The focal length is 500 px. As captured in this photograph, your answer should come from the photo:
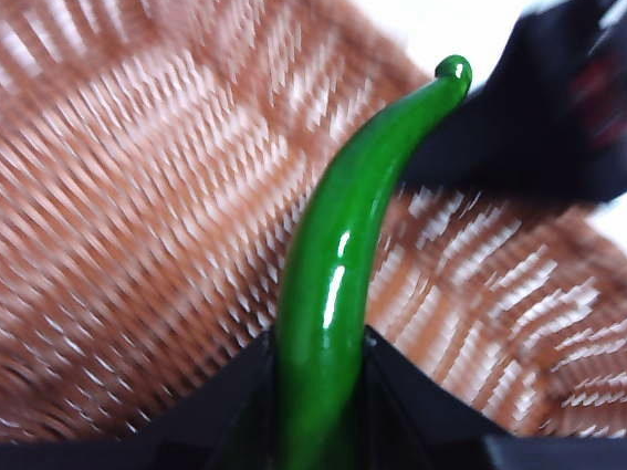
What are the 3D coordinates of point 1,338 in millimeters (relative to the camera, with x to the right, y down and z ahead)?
(-107, 36, 175)

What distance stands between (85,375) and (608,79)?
0.618 feet

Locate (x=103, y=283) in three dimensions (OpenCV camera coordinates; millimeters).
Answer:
(-78, 18, 188)

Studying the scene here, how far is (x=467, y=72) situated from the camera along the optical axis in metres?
0.172

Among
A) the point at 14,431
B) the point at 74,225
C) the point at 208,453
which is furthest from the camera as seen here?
the point at 74,225

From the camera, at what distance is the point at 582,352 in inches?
8.77

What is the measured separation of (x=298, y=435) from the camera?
10.2cm

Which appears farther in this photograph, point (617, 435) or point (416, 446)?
point (617, 435)

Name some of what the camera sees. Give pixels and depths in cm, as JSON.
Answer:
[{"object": "cucumber", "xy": [338, 274], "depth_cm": 10.8}]

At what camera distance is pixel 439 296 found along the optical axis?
24.2 centimetres

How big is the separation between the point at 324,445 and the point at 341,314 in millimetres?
26

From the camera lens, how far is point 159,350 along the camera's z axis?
0.611 ft

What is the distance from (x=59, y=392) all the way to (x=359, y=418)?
11.9 cm

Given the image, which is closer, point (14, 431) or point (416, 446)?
point (416, 446)

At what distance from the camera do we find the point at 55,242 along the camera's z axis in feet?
0.614

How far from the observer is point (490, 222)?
0.204 meters

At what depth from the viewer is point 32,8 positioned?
0.628 feet

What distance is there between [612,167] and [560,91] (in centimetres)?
2.8
